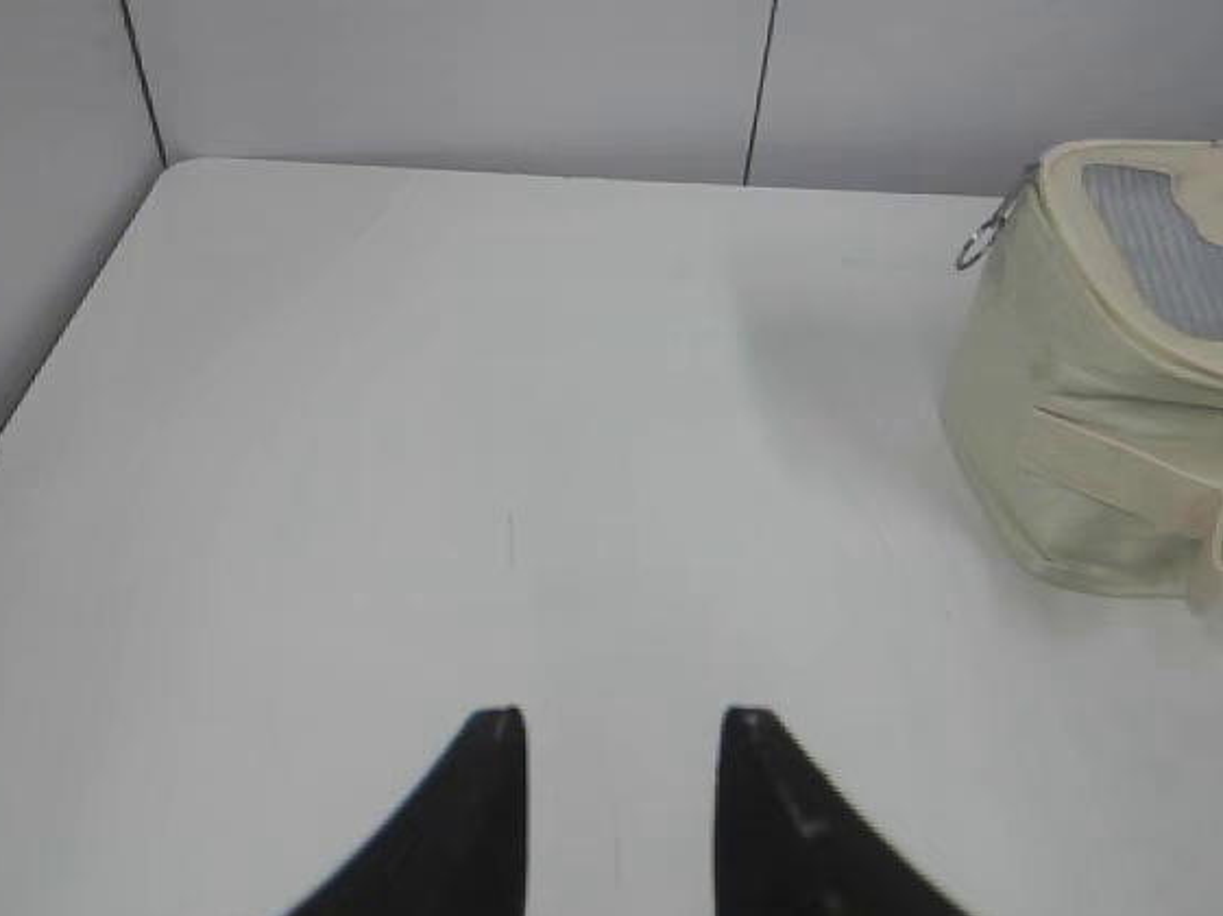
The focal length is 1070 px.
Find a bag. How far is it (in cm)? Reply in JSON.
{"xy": [1117, 415], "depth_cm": 42.8}
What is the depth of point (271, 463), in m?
0.54
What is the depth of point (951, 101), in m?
0.75
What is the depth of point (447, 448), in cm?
54.7
